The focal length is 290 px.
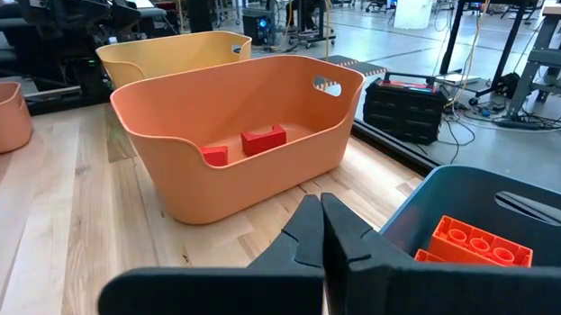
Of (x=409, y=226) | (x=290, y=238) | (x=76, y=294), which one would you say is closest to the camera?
(x=290, y=238)

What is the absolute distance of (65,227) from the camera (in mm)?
317

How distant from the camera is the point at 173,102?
1.298 ft

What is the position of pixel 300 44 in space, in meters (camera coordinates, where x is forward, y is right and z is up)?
(4.938, 0.337, 1.919)

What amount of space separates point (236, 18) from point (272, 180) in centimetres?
557.1

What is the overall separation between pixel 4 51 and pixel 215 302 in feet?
3.836

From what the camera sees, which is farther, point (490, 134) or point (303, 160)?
point (490, 134)

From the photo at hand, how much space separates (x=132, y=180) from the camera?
38.8cm

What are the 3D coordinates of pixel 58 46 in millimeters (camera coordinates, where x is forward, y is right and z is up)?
(565, -431, 216)

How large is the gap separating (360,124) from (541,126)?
2.766 metres

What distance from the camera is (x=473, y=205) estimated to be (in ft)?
0.828

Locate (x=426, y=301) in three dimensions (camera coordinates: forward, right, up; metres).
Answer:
(0.035, 0.018, -0.018)

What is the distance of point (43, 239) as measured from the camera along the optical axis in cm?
30.3

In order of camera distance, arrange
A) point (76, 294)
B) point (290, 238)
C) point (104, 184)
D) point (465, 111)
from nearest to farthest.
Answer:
point (290, 238)
point (76, 294)
point (104, 184)
point (465, 111)

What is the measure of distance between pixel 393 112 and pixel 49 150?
6.892 ft

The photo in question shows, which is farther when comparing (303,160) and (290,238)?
(303,160)

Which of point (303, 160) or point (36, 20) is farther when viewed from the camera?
point (36, 20)

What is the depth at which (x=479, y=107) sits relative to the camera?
272.5 centimetres

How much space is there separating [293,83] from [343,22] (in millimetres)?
5788

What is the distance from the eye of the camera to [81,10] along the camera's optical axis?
454mm

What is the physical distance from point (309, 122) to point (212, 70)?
0.548 ft

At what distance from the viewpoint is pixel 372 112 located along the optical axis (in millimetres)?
2230

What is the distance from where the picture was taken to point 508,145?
7.115ft
